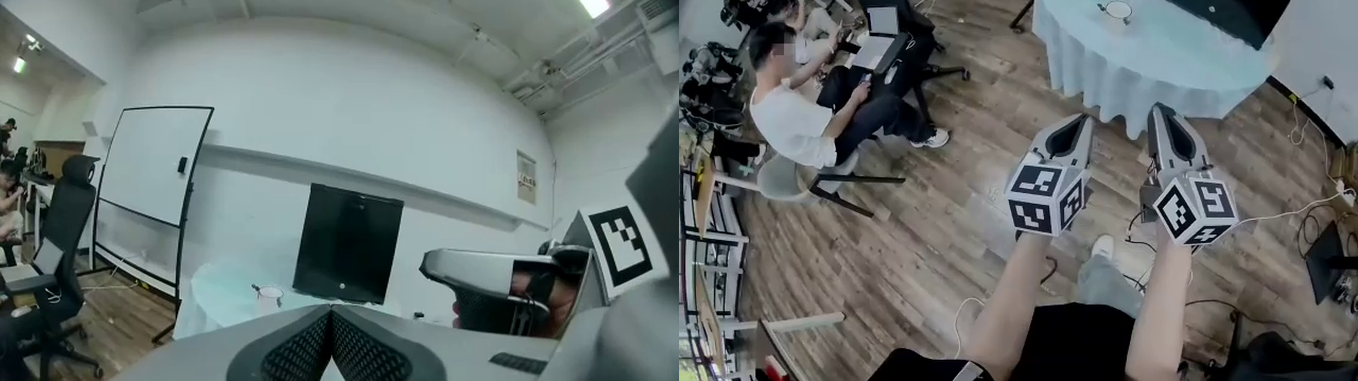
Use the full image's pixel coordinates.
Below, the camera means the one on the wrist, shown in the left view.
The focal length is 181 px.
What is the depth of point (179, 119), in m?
1.021
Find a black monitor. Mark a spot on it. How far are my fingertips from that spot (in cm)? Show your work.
Where the fingertips would meet: pixel (345, 297), depth ≈ 11.0 cm
Black monitor: pixel (346, 242), depth ≈ 72.4 cm
Ahead = object depth - fingertip depth = 72.4 - 11.0 = 61.4 cm
Right of the fingertips ≈ 4.6 cm
Down from the fingertips ≈ 6.1 cm
Total distance = sqrt(ahead^2 + right^2 + down^2) = sqrt(61.4^2 + 4.6^2 + 6.1^2) = 61.9 cm
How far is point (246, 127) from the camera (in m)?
1.205
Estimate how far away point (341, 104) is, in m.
1.255
